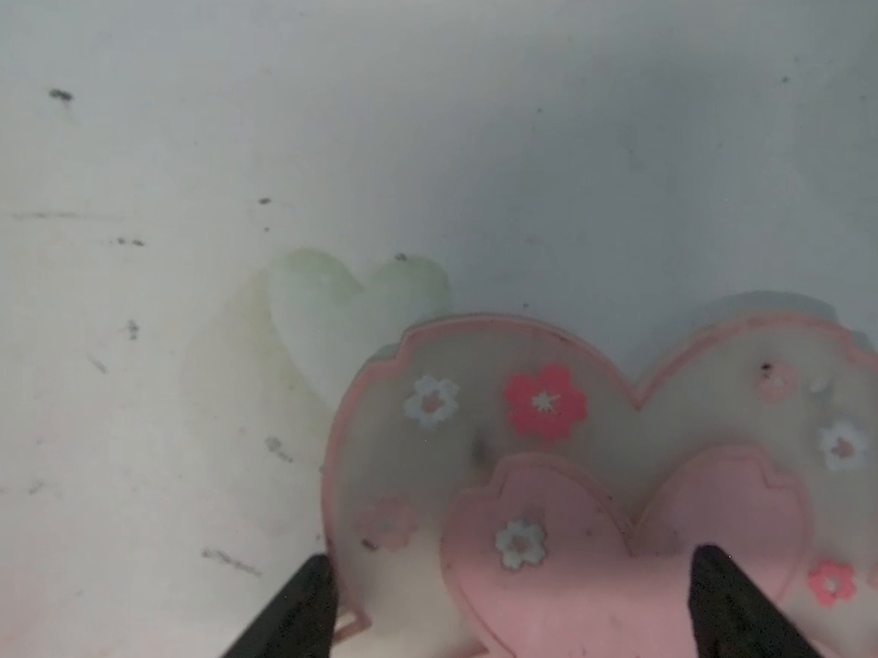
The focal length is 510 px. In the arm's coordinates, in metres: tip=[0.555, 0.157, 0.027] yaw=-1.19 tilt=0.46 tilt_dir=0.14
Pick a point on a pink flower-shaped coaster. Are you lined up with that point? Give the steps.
Pink flower-shaped coaster: pixel (528, 485)
Going straight down, the gripper lands at: (499, 547)
Error right in the image: about 0.005 m
Error up in the image: about 0.011 m
Image right, in the arm's axes = (cos(yaw), sin(yaw)) = (cos(-1.19), sin(-1.19)) = (0.372, -0.928)
Image up, in the arm's axes = (-sin(yaw), cos(yaw)) = (0.928, 0.372)
Move = error right * image right + error up * image up = 0.005 * (0.372, -0.928) + 0.011 * (0.928, 0.372) = (0.012, -0.001) m
Goal = tip + move = (0.555, 0.157) + (0.012, -0.001) = (0.567, 0.156) m
Distance to move = sqrt(0.012^2 + (-0.001)^2) = 0.012 m
Lined up (within 0.02 m)? 0.012 < 0.02, so yes
